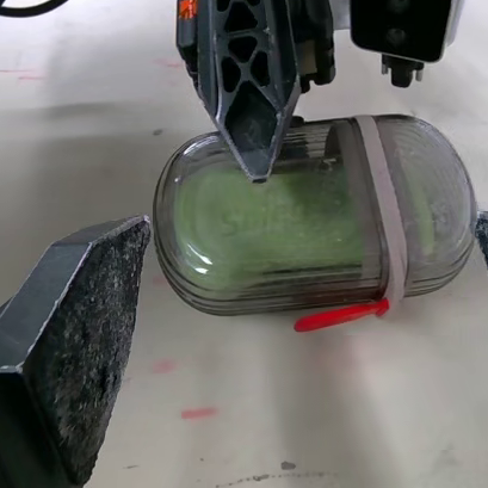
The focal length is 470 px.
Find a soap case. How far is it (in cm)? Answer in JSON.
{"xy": [278, 227], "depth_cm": 14.9}
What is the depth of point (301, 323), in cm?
16.1
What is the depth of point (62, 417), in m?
0.063
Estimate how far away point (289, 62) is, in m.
0.140
